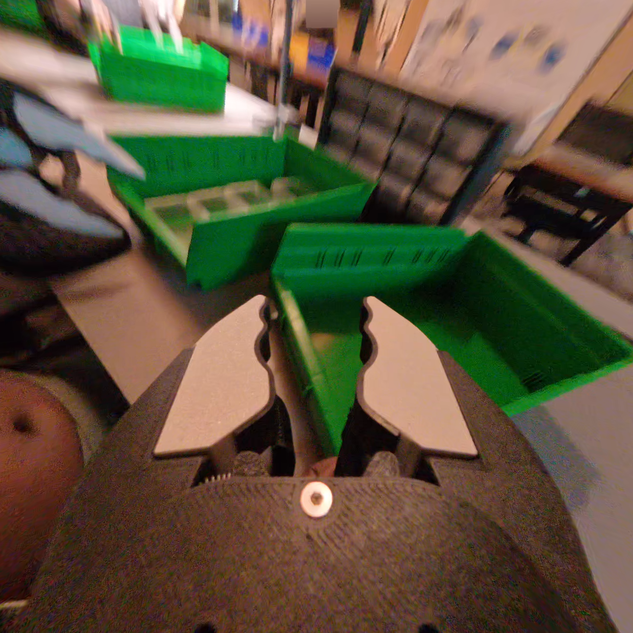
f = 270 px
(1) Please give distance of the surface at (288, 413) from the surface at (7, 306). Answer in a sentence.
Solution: The actual distance between the surface at (288, 413) and the surface at (7, 306) is close to 39.4 centimeters.
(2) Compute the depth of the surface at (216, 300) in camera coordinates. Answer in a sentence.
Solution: Relative to the camera, the surface at (216, 300) sits at a depth of 31.0 centimeters.
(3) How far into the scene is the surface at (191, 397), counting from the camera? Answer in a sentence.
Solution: From where the picture was taken, the surface at (191, 397) is about 7.4 centimeters away.
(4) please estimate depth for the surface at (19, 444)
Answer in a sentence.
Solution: Looking through the camera, the surface at (19, 444) is about 18.7 centimeters away.
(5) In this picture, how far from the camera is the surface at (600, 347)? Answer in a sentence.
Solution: In camera coordinates, the surface at (600, 347) has a depth of 26.4 centimeters.
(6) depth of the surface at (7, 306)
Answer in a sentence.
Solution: The camera's distance to the surface at (7, 306) comes out to 33.8 centimeters.
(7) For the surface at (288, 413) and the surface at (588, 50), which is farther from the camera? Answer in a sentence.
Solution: Seen from the camera, of the surface at (288, 413) and the surface at (588, 50) the further one is the surface at (588, 50).
